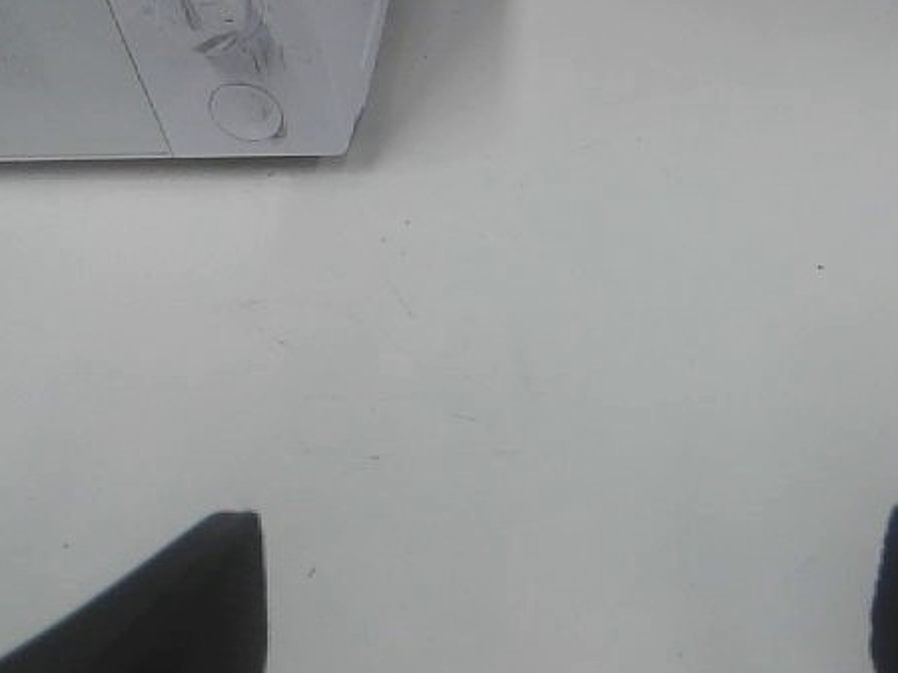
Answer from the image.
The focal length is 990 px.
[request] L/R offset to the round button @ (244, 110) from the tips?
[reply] left by 0.155 m
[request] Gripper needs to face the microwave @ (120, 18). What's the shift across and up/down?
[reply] left by 0.199 m, up by 0.037 m
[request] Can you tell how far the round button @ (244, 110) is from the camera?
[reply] about 0.501 m
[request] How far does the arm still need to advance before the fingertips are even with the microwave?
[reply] about 0.385 m
